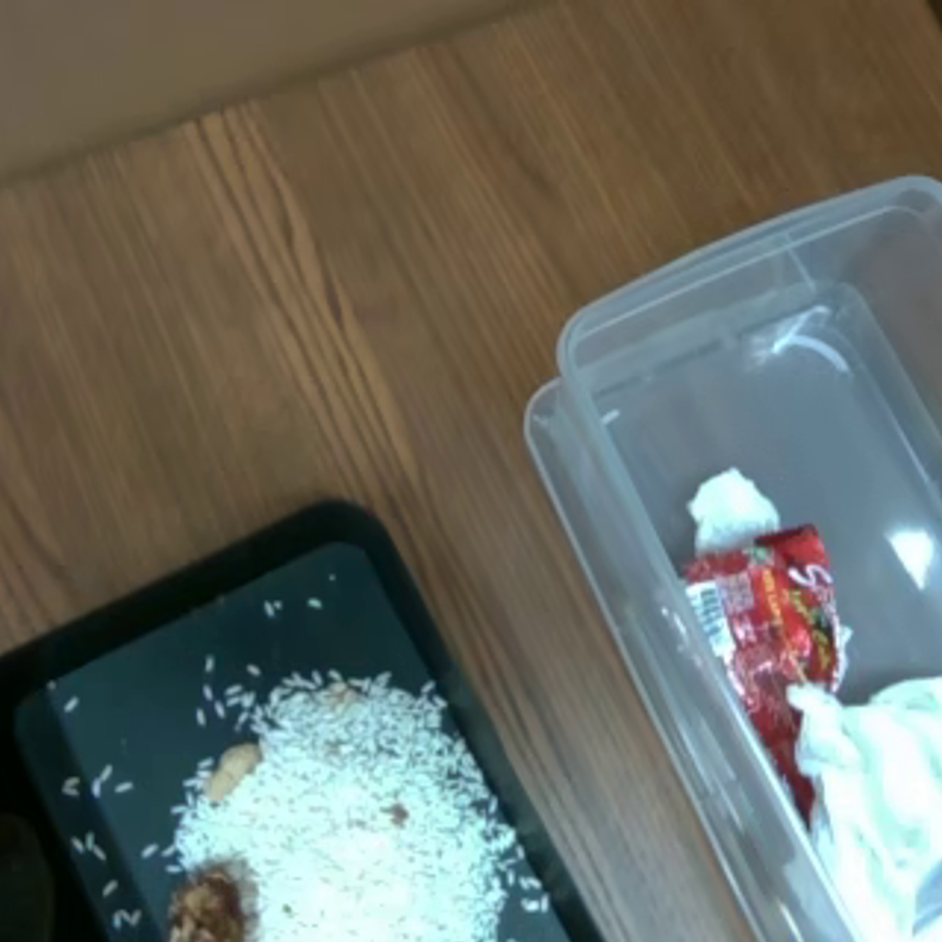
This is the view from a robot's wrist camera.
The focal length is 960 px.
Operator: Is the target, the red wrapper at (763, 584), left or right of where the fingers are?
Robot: Right!
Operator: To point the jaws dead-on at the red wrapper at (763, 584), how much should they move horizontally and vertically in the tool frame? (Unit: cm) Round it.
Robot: Go 11 centimetres right and 13 centimetres down.
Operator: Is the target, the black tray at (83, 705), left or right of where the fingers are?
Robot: Left!
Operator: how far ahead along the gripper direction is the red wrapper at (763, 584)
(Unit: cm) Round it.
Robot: Roughly 29 centimetres ahead of the tips.
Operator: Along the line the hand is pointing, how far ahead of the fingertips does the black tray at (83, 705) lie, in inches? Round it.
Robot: Roughly 10 inches ahead of the tips.
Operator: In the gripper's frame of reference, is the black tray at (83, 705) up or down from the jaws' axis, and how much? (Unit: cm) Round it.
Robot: Move the gripper 17 centimetres down.
